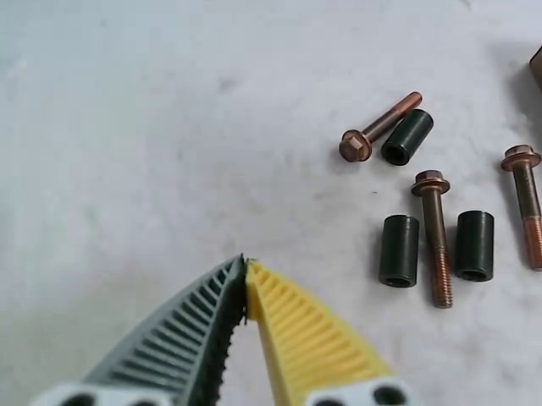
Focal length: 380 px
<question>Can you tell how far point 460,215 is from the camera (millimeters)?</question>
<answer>around 210 millimeters</answer>
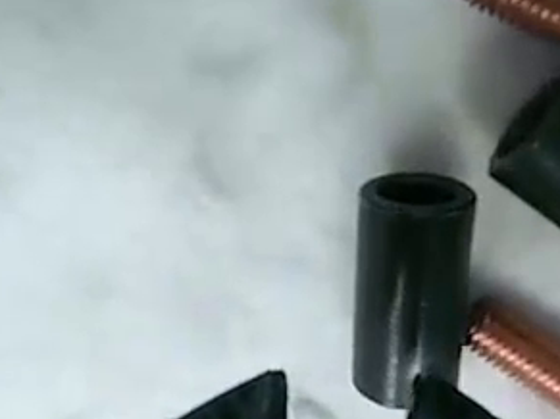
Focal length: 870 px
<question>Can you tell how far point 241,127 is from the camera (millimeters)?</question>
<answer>around 138 millimeters</answer>
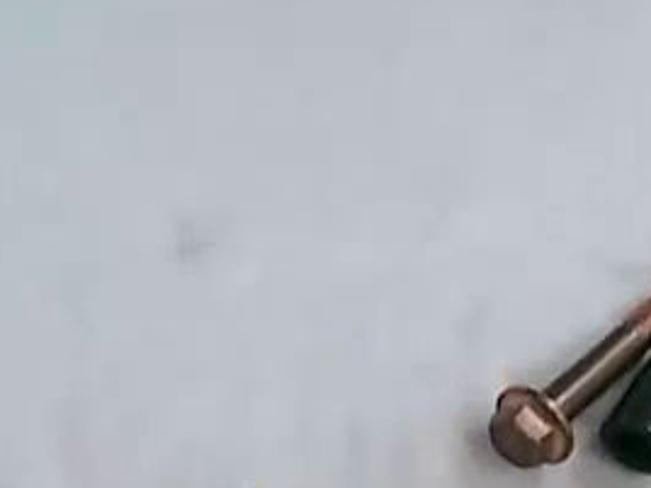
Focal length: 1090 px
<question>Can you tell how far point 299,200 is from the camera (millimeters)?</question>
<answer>around 293 millimeters</answer>
